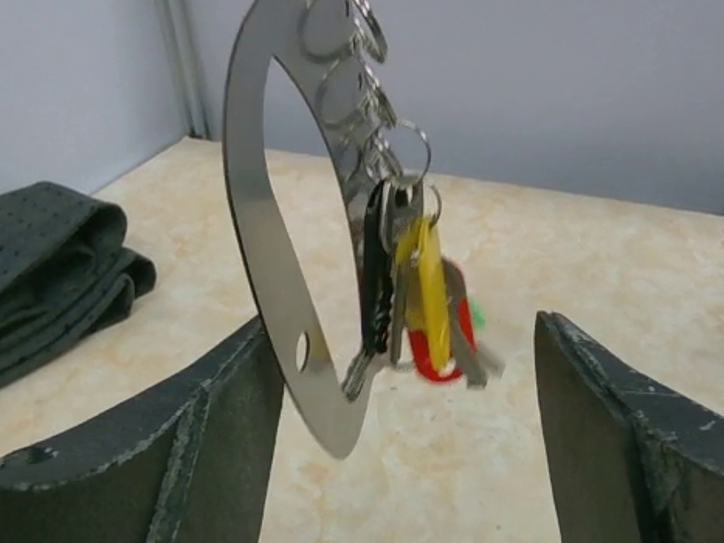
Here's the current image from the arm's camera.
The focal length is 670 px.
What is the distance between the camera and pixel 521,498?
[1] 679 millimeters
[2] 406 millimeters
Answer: 2
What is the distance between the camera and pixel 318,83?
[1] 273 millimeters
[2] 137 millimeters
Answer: 2
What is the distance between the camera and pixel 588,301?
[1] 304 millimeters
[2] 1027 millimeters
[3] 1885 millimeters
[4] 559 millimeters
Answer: 4
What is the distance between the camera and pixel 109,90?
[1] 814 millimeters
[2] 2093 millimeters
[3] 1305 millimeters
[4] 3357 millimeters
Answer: 1
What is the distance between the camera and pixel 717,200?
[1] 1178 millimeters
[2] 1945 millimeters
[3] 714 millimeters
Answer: 3
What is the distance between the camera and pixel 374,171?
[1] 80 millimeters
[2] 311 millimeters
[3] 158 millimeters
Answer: 3
